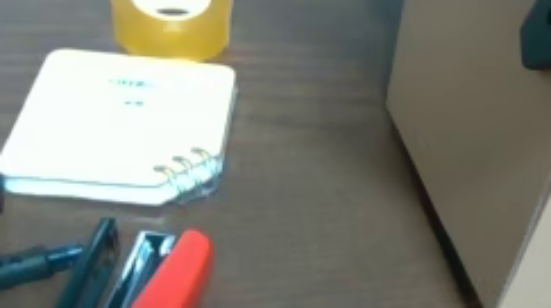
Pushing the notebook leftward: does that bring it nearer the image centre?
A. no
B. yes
A
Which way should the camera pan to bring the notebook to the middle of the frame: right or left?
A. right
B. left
B
